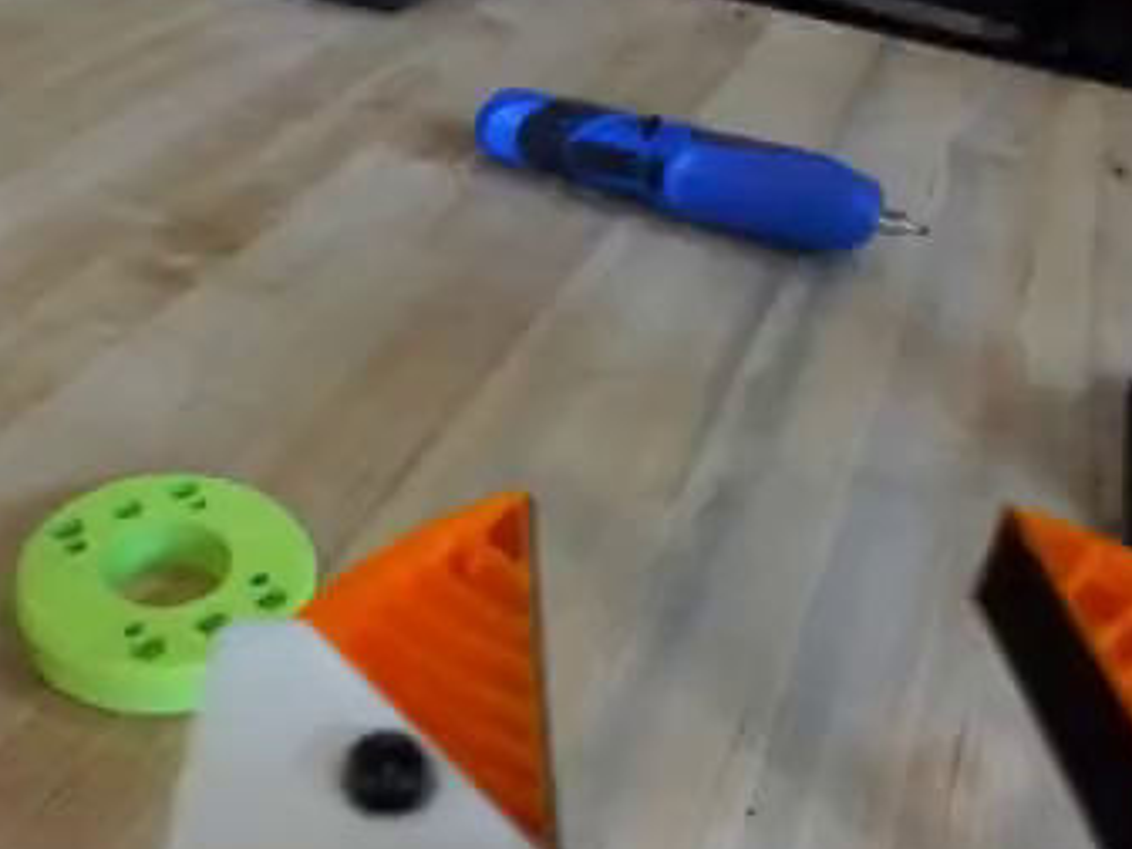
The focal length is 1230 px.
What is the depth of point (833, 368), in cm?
52.1
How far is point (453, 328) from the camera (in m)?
0.52
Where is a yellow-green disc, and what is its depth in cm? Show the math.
Position in the image: (173, 557)
Opposite edges: (47, 681), (251, 490)
Apparent size = √((251 − 47)² + (681 − 490)²) = 279 px
Actual size ≈ 8.6 cm
Depth = focal length × actual size / apparent size = 1230 × 8.6 / 279 = 37.9 cm
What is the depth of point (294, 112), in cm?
67.5
